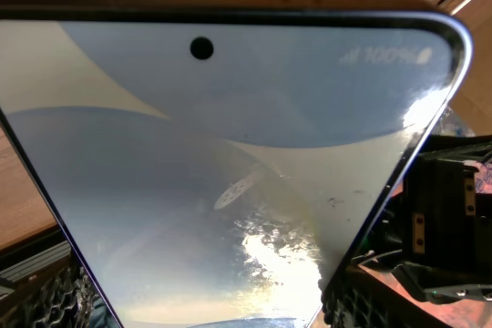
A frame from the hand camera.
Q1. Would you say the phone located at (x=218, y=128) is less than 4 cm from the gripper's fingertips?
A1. No

